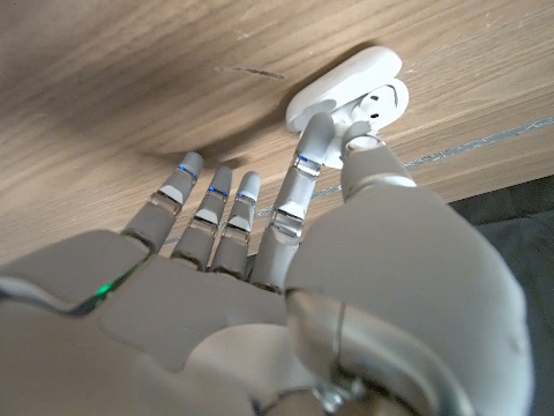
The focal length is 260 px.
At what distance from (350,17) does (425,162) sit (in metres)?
0.216

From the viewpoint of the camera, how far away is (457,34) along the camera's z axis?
0.144 m

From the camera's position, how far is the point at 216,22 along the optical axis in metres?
0.102

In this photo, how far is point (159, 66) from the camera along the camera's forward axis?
0.110m

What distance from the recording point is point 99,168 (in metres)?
0.161

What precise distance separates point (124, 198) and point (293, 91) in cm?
15.7

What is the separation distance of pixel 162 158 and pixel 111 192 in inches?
2.40

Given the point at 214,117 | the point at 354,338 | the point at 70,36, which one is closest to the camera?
the point at 354,338

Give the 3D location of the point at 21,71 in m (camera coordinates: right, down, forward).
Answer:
(-0.104, -0.052, 0.094)

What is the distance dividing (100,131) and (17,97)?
0.117 ft

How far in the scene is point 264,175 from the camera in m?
0.228

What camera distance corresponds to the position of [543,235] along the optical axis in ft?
1.404

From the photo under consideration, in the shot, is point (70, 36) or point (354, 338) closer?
point (354, 338)

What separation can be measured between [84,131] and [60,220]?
0.130m

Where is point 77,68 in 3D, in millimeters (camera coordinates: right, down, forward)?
(-84, -54, 100)

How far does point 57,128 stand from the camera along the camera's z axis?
124 mm

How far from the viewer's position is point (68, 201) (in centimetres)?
18.6

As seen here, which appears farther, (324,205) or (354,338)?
(324,205)

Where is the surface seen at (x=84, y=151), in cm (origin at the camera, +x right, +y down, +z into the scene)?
(-11.7, -3.1, 14.3)

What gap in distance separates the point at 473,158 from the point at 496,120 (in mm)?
82

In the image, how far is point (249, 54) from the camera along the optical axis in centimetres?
11.8

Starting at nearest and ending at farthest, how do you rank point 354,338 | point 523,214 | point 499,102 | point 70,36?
point 354,338, point 70,36, point 499,102, point 523,214
